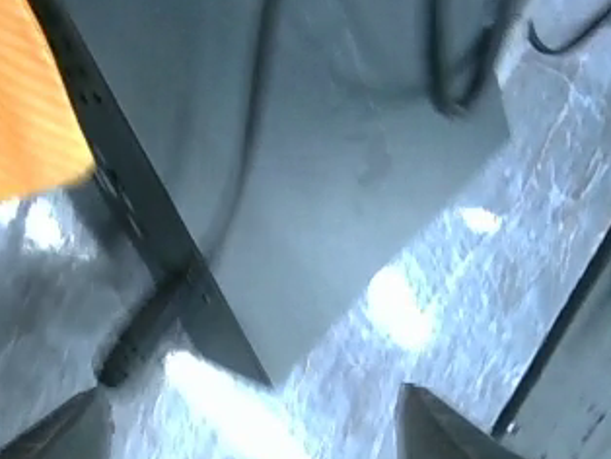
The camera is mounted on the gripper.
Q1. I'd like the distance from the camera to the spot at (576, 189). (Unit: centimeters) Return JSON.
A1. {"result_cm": 30.1}

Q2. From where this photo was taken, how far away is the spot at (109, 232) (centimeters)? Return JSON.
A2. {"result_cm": 15.8}

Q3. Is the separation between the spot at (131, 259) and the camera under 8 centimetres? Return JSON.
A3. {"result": false}

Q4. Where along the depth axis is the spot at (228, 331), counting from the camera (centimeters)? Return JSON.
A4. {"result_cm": 16.0}

